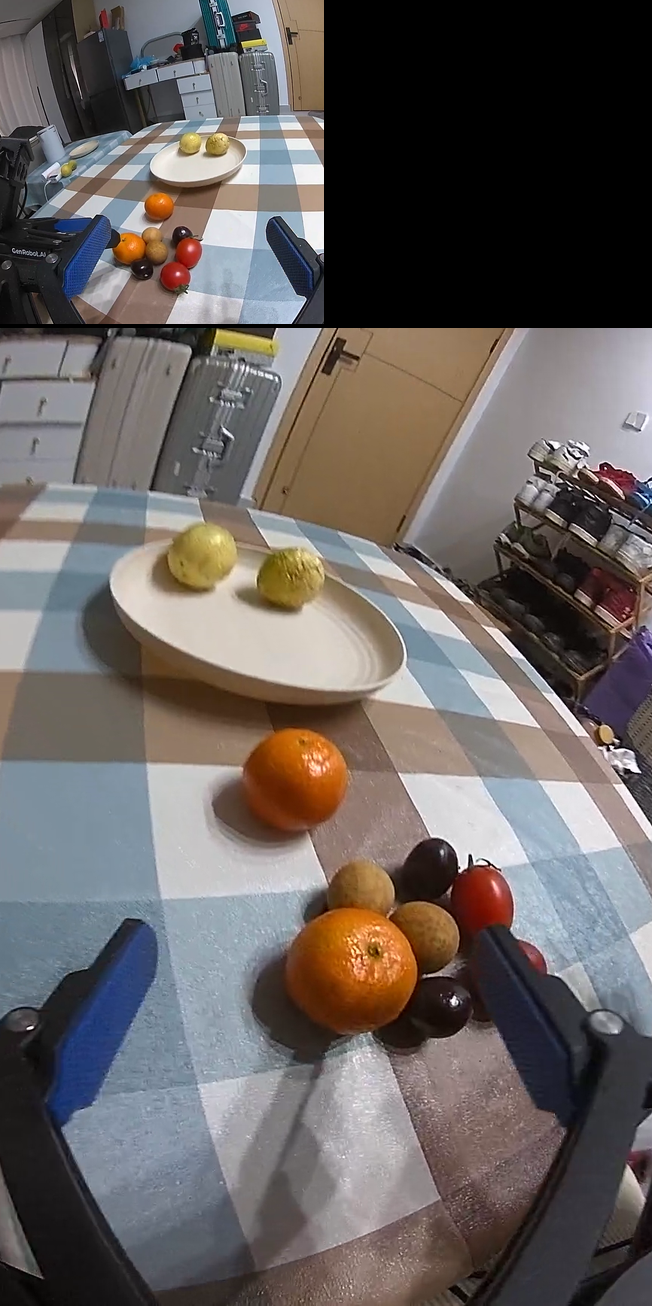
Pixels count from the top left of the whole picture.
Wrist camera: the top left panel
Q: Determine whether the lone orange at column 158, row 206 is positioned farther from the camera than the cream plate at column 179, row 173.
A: Nope.
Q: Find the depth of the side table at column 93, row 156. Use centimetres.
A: Close to 93.2cm.
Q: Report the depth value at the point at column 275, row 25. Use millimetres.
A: 1494mm, roughly.
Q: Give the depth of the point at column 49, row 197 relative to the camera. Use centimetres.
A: It's roughly 82.1cm from the lens.
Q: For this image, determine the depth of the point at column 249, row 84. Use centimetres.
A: It's about 157.6cm away.
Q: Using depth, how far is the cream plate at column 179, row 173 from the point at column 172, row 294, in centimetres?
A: Estimated: 24.4cm.
